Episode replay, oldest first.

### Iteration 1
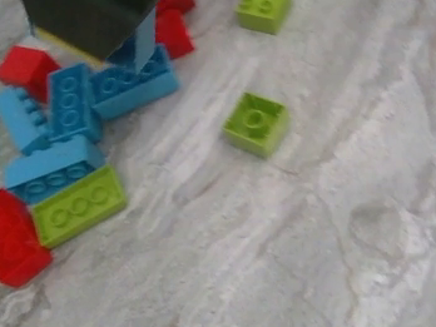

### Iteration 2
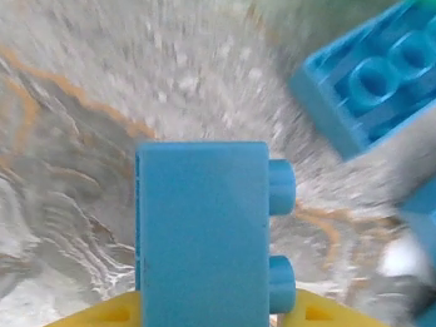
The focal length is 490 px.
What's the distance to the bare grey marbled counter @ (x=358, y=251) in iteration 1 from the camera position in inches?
11.2

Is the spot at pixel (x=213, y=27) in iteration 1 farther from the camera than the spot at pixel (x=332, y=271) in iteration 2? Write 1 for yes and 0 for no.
1

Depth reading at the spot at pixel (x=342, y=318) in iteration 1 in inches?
10.7

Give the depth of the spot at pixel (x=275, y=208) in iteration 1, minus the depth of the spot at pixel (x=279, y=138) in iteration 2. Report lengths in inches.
5.8

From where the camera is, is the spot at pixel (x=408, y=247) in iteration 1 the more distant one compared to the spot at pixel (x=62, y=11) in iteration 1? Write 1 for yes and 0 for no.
1

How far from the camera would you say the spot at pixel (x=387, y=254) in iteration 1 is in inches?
11.0

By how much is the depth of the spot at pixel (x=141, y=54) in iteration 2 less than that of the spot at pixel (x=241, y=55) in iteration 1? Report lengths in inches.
8.5

